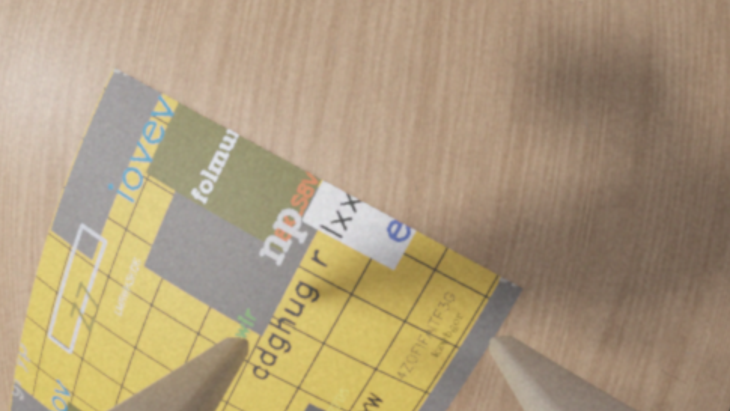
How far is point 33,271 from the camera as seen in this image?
0.186m

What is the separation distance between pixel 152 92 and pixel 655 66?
22.8 cm

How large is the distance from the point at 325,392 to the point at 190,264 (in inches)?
3.19

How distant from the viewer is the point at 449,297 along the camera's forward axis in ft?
0.602

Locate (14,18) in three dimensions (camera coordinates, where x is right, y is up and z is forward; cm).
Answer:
(-18.5, 9.8, 17.5)

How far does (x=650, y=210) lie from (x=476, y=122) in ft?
0.307

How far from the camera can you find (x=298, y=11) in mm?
175

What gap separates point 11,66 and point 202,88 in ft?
0.383

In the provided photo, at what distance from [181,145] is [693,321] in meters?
0.260

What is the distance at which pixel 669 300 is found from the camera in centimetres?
18.4

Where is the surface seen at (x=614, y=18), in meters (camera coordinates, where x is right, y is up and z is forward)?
(0.114, 0.085, 0.173)

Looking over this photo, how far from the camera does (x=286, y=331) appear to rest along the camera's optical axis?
0.185m

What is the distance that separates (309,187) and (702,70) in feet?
0.651

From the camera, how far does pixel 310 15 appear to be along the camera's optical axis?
0.574ft

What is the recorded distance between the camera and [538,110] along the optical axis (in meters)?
0.177

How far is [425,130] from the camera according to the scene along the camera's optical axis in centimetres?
17.9

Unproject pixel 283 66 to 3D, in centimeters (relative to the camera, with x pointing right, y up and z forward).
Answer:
(-3.3, 5.6, 17.7)

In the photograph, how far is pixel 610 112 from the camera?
0.177 m
